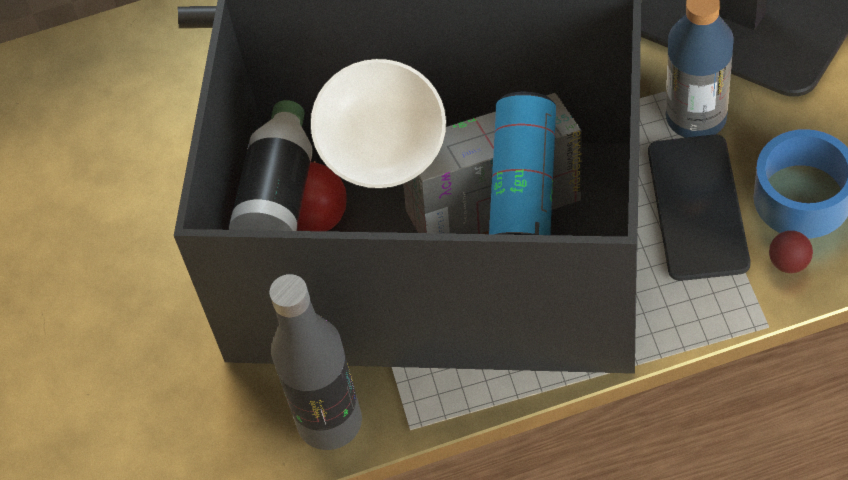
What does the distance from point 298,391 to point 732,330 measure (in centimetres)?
40.8

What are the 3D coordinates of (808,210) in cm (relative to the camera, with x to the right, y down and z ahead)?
(35.3, -2.7, 159.5)

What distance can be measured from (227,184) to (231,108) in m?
0.07

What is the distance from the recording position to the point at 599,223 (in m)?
1.66

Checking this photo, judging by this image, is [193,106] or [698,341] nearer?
[698,341]

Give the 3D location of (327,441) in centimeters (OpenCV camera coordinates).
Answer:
(-8.6, 18.0, 155.0)

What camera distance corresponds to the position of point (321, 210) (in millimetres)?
1635

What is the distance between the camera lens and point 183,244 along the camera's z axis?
1.45 m

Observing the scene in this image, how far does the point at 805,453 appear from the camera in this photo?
2.44m

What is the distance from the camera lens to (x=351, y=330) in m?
1.55

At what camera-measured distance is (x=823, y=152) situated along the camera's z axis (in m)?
1.65

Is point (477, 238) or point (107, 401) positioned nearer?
point (477, 238)

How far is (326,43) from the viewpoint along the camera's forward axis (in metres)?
1.61

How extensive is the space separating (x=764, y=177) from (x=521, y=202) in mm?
269

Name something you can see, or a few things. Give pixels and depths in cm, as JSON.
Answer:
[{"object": "bottle", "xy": [312, 368], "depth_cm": 144.3}]

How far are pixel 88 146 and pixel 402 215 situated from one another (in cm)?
34.2

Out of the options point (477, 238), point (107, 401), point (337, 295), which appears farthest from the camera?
point (107, 401)

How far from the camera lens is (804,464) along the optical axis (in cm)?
243.2
